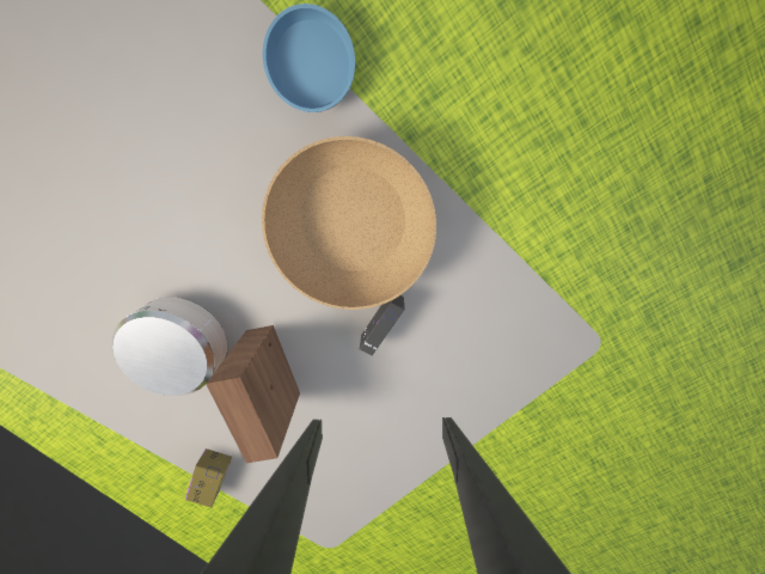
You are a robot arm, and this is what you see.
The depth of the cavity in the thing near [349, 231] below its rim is 0.032 m.
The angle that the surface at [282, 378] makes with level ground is 90 deg.
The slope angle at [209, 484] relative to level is 0 deg.
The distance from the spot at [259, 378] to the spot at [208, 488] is 0.191 m.
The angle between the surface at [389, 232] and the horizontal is 0 deg.
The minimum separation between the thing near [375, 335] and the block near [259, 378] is 0.076 m.
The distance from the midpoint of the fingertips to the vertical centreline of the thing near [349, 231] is 0.059 m.
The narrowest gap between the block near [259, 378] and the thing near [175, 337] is 0.018 m.
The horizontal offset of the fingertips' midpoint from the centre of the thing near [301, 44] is 0.168 m.
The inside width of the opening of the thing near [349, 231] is 0.119 m.
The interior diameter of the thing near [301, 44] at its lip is 0.056 m.
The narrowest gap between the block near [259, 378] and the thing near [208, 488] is 0.097 m.
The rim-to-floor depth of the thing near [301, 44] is 0.012 m.
